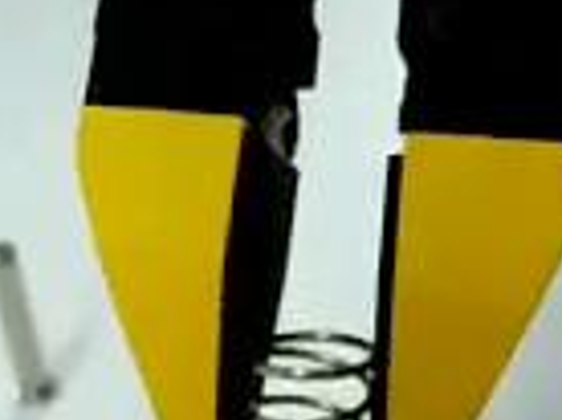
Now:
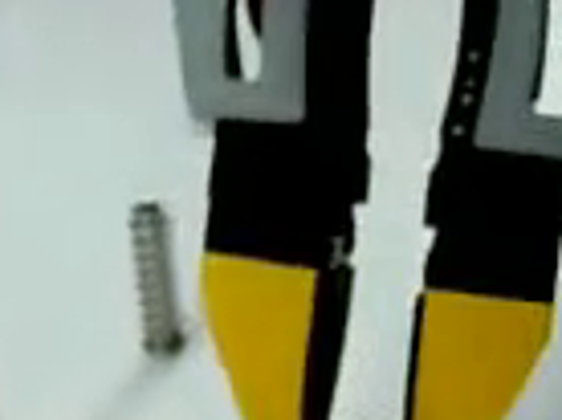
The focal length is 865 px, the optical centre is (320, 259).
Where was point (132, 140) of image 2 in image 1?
out of view
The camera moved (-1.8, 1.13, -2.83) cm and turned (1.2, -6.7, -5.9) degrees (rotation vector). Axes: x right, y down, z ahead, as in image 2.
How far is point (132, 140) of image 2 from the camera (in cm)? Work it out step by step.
In image 1: out of view, so can't triangulate
Depth by eye ≈ 51.4 cm
